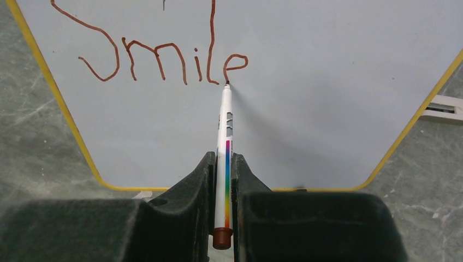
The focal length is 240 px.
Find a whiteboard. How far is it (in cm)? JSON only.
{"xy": [348, 60], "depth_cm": 19.6}
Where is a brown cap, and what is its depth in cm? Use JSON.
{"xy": [222, 233], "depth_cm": 10.3}
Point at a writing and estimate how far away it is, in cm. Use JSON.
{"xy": [155, 49], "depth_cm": 18.5}
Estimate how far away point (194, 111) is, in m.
0.225
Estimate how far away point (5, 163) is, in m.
0.310
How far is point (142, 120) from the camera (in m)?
0.231
